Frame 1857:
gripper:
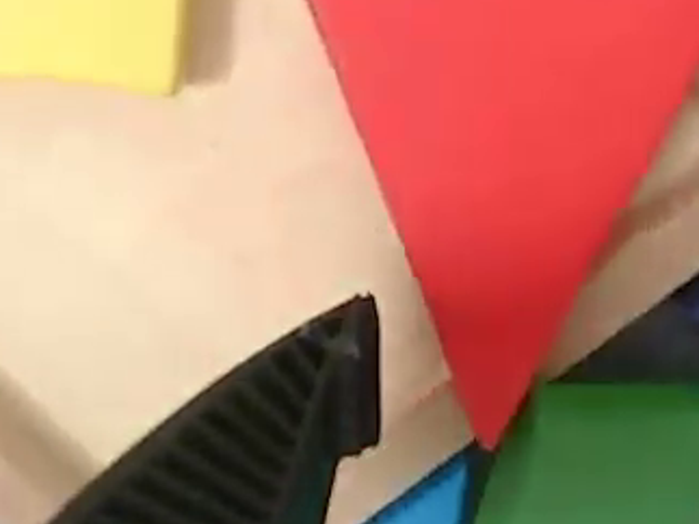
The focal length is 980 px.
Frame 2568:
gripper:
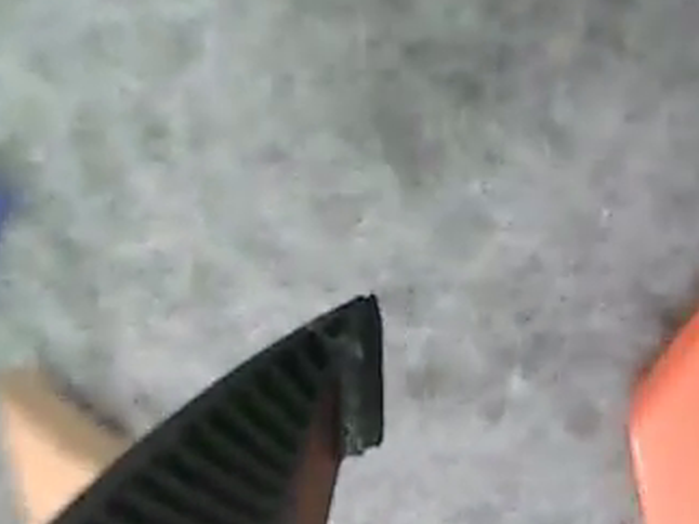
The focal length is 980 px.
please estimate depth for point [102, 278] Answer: 15.4 centimetres
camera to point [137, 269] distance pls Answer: 15.2 centimetres
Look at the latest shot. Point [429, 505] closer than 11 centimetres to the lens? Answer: no
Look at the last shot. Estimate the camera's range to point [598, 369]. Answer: 14.3 centimetres
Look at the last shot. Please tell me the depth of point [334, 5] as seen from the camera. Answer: 12.9 centimetres
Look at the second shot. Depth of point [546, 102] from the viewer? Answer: 12.8 centimetres
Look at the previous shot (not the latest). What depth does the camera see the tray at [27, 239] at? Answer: 14.2 centimetres
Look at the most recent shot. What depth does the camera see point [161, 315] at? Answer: 15.5 centimetres
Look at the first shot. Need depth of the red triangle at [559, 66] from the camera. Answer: 12.5 centimetres
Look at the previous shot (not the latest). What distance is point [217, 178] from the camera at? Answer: 14.0 centimetres
